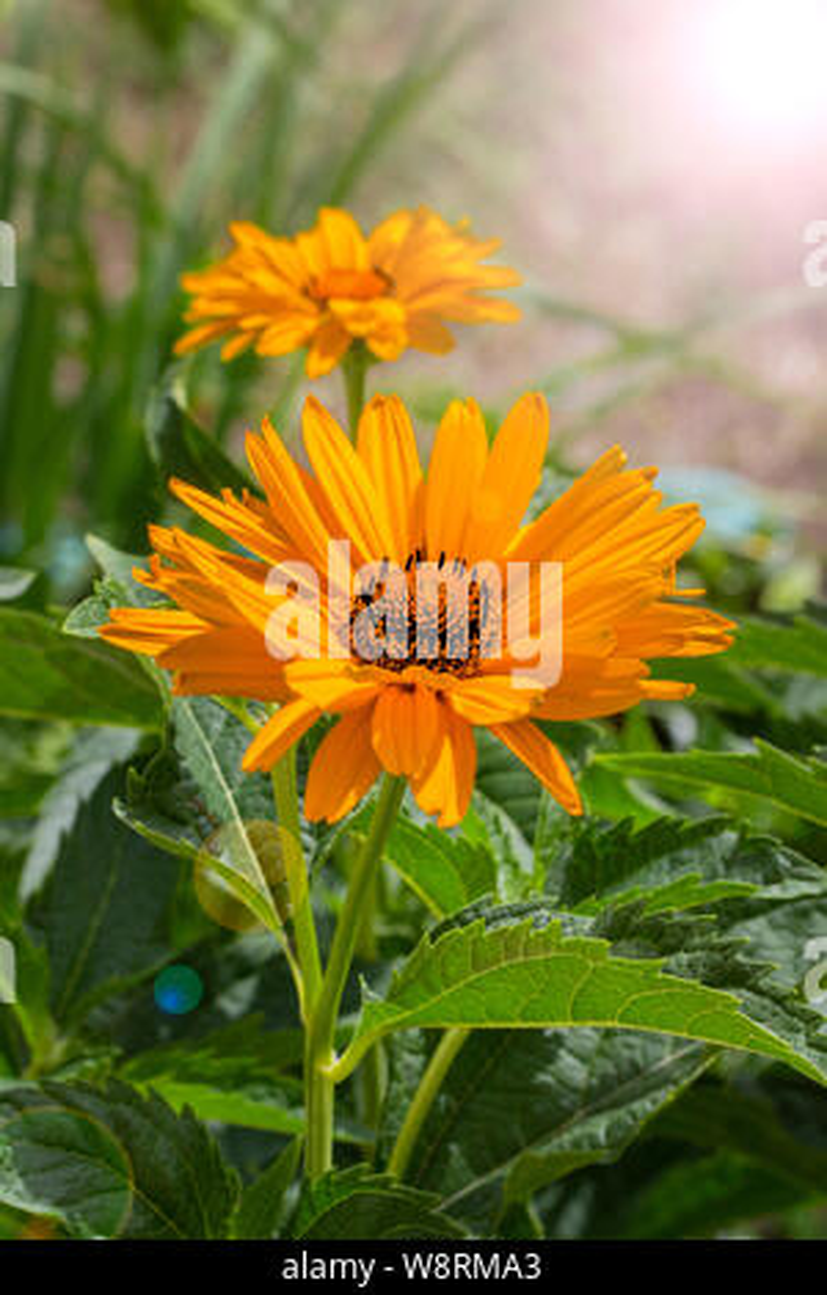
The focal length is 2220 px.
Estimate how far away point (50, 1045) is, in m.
0.334
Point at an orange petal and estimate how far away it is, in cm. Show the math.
Pixel: (392, 467)
Edges: (381, 398), (406, 557)
Span in the image = √((406 − 381)² + (557 − 398)²) = 161 px
Real span ≈ 2.1 cm
Depth = focal length × real span ÷ span in the image = 2220 × 2.1 ÷ 161 = 29.0 cm
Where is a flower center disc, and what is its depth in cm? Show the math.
Pixel: (423, 621)
Edges: (351, 629), (489, 615)
Span in the image = √((489 − 351)² + (629 − 615)²) = 139 px
Real span ≈ 1.7 cm
Depth = focal length × real span ÷ span in the image = 2220 × 1.7 ÷ 139 = 27.2 cm
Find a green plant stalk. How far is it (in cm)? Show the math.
Pixel: (337, 985)
Edges: (310, 1177), (384, 778)
Span in the image = √((384 − 310)² + (1177 − 778)²) = 406 px
Real span ≈ 5.1 cm
Depth = focal length × real span ÷ span in the image = 2220 × 5.1 ÷ 406 = 27.9 cm
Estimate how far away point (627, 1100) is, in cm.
31.0
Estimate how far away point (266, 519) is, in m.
0.282
